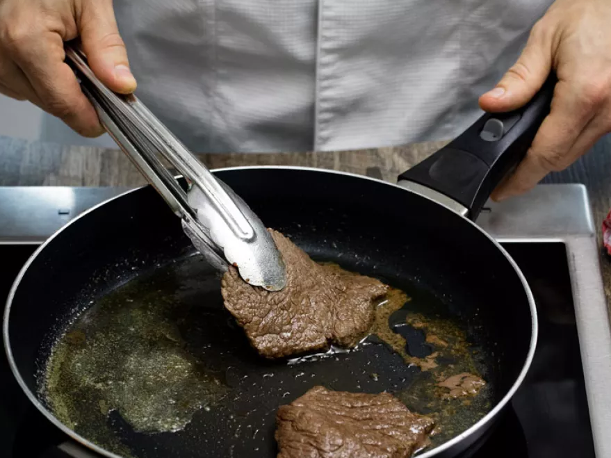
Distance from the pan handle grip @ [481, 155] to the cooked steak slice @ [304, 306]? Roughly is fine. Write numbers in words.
fourteen centimetres

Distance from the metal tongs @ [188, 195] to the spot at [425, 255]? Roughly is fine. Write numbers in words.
sixteen centimetres

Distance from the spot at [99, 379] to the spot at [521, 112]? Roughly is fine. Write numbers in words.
thirty centimetres

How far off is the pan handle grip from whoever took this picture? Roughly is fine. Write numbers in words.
eighty-four centimetres

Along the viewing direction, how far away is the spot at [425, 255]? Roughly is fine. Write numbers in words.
eighty-eight centimetres

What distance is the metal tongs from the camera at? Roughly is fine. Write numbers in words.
eighty-one centimetres

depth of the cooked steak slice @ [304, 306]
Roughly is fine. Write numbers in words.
eighty-two centimetres

